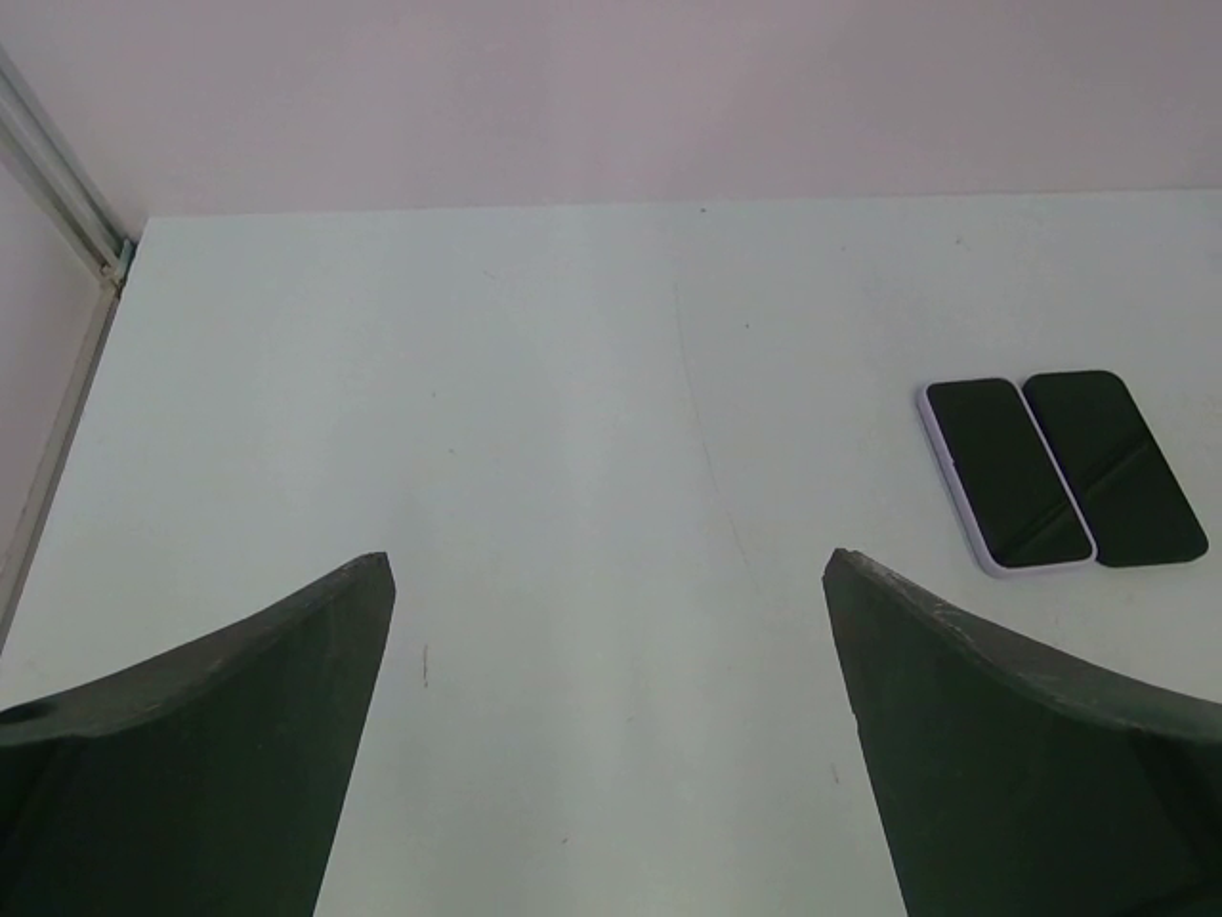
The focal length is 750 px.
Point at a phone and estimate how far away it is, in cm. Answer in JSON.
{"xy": [1024, 524], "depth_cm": 48.4}
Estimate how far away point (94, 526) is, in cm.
47.4
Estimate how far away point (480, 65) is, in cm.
52.4
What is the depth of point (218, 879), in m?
0.08
